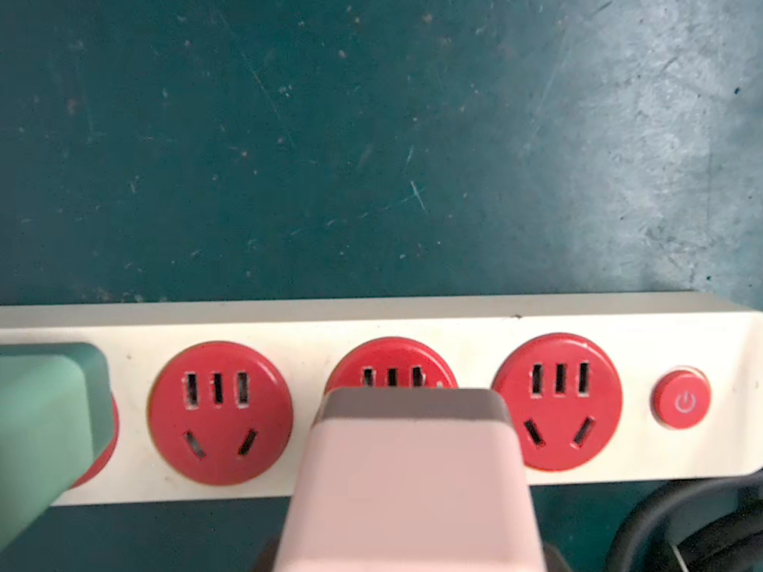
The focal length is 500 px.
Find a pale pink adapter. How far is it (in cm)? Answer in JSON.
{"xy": [412, 550], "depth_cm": 7.2}
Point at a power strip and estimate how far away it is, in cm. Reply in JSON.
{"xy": [698, 356], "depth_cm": 13.8}
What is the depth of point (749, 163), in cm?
16.1
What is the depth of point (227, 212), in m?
0.150
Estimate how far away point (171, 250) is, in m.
0.151
